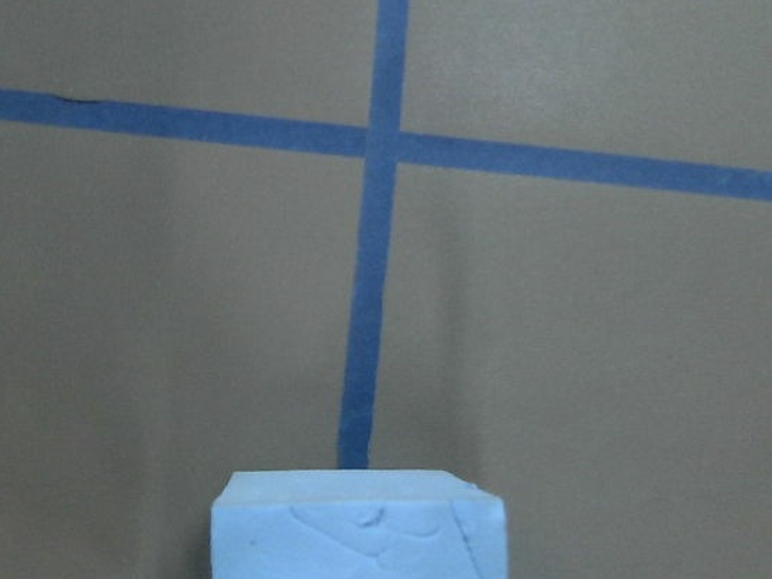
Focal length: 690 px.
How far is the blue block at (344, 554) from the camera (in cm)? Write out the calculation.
True span ≈ 5.8 cm
Edge pixels: (212, 554), (506, 554)
Apparent span = 506 - 212 = 294 px
Distance = focal length · true span / apparent span = 690 · 5.8 / 294 = 13.6 cm
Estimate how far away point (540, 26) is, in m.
0.218
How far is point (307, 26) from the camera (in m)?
0.212
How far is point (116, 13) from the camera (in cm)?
20.9
